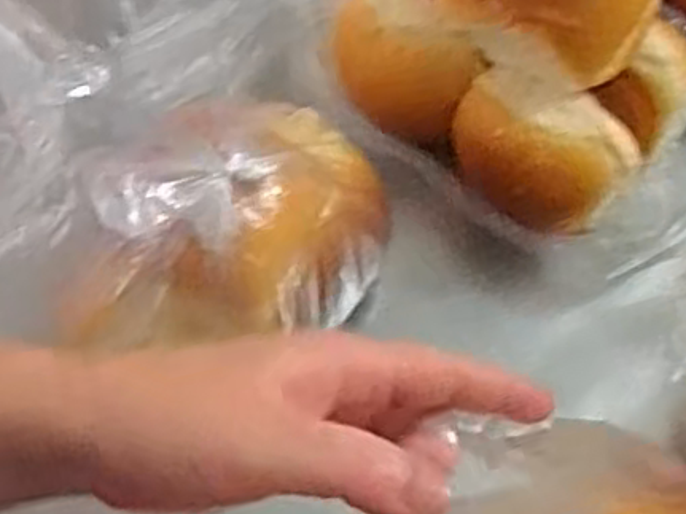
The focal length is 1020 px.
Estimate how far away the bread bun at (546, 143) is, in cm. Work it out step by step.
Edges: (472, 81), (601, 205)
Physical size: about 11.9 cm
Apparent size = sqrt((601 - 472)^2 + (205 - 81)^2) = 179 px
Distance from the camera = focal length * physical size / apparent size = 1020 * 11.9 / 179 = 67.8 cm
